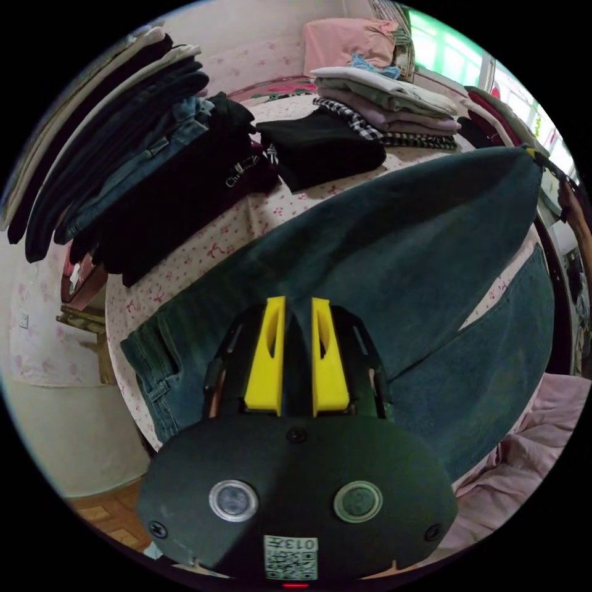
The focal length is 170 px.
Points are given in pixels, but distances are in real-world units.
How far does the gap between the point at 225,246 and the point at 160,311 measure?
0.475 feet

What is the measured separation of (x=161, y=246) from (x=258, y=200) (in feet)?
0.64

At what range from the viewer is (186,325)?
8.17 inches

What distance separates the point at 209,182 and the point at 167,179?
67mm

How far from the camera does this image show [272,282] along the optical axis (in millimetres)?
207

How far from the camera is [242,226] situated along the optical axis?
10.17 inches

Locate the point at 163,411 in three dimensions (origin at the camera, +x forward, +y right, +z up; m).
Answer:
(0.187, -0.210, -0.171)

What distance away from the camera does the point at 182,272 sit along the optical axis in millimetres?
257

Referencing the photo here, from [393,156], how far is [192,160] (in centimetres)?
38.4

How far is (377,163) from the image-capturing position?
0.794 feet

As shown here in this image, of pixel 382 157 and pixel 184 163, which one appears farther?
pixel 382 157

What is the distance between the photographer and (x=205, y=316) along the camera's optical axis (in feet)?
0.69

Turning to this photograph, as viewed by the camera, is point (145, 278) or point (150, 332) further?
point (145, 278)

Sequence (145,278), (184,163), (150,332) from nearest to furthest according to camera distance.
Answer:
(184,163)
(150,332)
(145,278)

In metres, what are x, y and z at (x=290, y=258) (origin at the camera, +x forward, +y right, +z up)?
(0.209, -0.009, 0.052)

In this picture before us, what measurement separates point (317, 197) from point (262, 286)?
0.17 metres

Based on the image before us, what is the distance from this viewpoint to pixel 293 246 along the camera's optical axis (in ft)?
0.68

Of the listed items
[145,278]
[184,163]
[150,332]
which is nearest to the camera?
[184,163]

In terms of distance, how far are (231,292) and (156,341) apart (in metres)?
0.15

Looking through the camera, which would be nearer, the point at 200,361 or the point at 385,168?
the point at 200,361

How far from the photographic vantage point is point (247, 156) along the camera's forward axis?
0.21m

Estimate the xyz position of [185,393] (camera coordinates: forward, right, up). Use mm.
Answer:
(189, -155, -127)

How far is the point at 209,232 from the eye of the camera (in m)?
0.27
